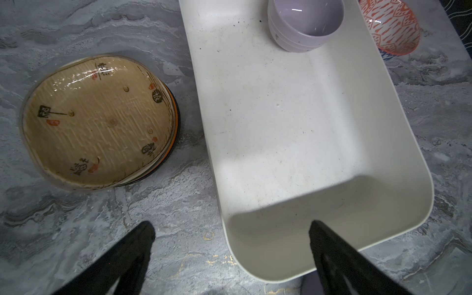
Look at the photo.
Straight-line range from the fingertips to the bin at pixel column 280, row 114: 21.1 cm.
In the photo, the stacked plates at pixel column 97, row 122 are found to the left of the gripper.
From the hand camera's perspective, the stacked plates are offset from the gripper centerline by 1.3 cm up.
